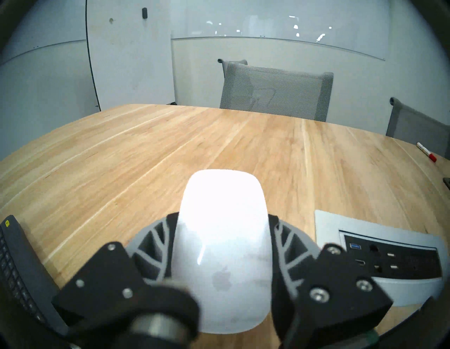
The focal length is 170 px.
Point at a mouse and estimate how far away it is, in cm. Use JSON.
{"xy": [223, 231], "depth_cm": 9.7}
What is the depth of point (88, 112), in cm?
166.9
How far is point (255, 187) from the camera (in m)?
0.125
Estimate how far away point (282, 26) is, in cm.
172.9
